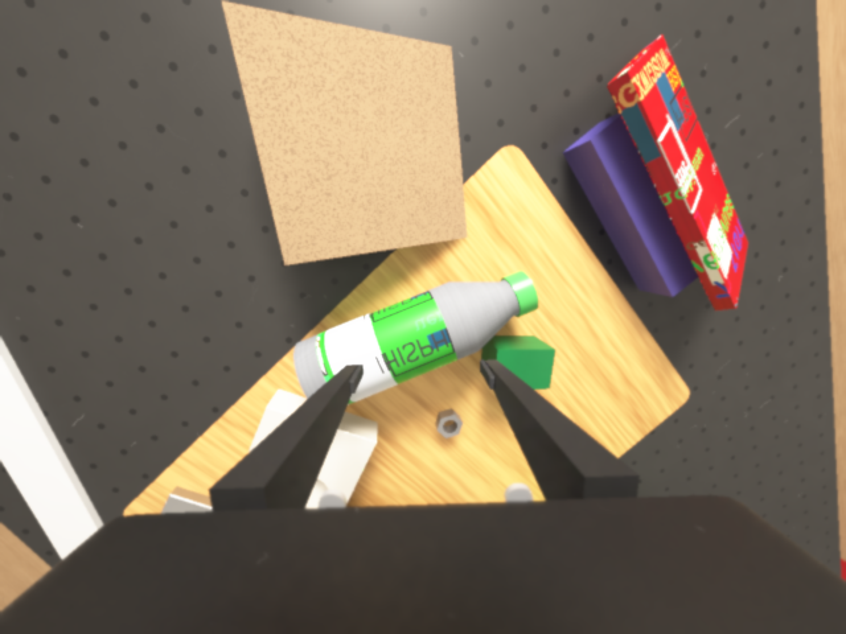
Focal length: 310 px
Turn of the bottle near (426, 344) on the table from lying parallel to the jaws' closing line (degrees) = 19
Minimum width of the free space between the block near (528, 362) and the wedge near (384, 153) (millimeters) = 78
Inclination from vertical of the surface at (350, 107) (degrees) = 67
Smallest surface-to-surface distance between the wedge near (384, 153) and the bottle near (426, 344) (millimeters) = 29
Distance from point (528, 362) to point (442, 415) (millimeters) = 83
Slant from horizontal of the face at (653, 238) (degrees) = 0
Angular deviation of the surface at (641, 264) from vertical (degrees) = 0
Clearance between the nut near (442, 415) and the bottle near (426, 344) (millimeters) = 54
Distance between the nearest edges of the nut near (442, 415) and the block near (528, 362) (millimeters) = 39
